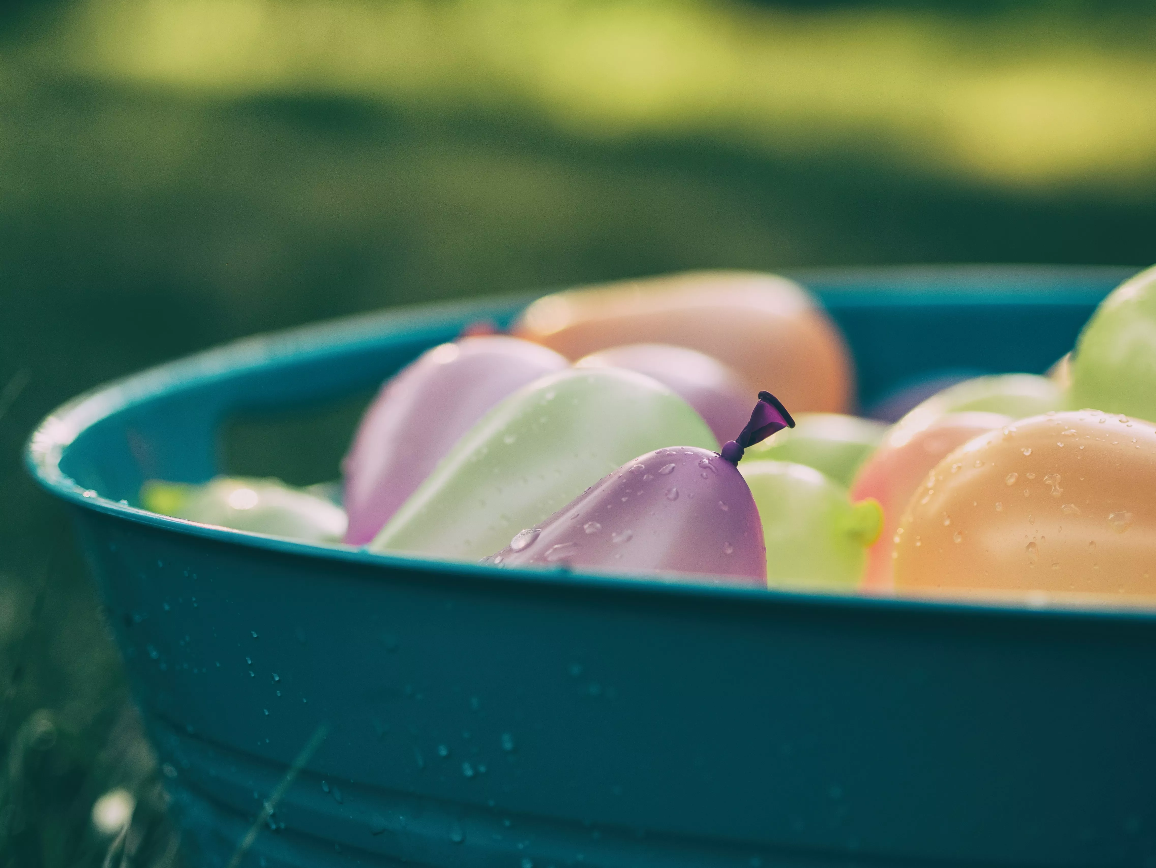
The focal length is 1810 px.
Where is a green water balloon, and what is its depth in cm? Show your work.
Position in the image: (540, 458)
Edges: (370, 548), (672, 392)
Span in the image = sqrt((672 - 370)^2 + (548 - 392)^2) = 340 px
Actual span ≈ 8.3 cm
Depth = focal length * actual span / span in the image = 1810 * 8.3 / 340 = 44.2 cm
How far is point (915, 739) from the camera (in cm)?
34.2
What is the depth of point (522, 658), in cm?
35.5
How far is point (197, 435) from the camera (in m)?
0.586
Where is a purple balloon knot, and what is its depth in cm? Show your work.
Position in the image: (759, 427)
Edges: (726, 459), (782, 402)
Span in the image = sqrt((782 - 726)^2 + (459 - 402)^2) = 80 px
Actual span ≈ 1.8 cm
Depth = focal length * actual span / span in the image = 1810 * 1.8 / 80 = 40.7 cm
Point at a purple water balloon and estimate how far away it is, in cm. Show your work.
Position in the image: (664, 514)
Edges: (486, 561), (793, 424)
Span in the image = sqrt((793 - 486)^2 + (561 - 424)^2) = 336 px
Actual span ≈ 7.3 cm
Depth = focal length * actual span / span in the image = 1810 * 7.3 / 336 = 39.3 cm
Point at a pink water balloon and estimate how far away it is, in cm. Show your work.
Position in the image: (430, 418)
Edges: (345, 502), (516, 338)
Span in the image = sqrt((516 - 345)^2 + (502 - 338)^2) = 237 px
Actual span ≈ 6.8 cm
Depth = focal length * actual span / span in the image = 1810 * 6.8 / 237 = 51.9 cm
